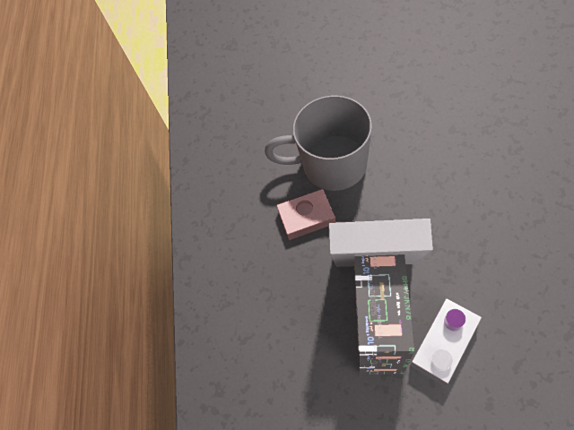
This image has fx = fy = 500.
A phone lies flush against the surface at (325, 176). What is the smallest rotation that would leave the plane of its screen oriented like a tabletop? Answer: around 87 deg
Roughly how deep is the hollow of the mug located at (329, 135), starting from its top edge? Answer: around 7.5 centimeters
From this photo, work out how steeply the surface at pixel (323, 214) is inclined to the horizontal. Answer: around 0 deg
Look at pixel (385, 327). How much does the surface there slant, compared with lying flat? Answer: around 0 deg
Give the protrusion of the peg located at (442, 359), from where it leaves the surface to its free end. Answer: around 0.9 centimeters
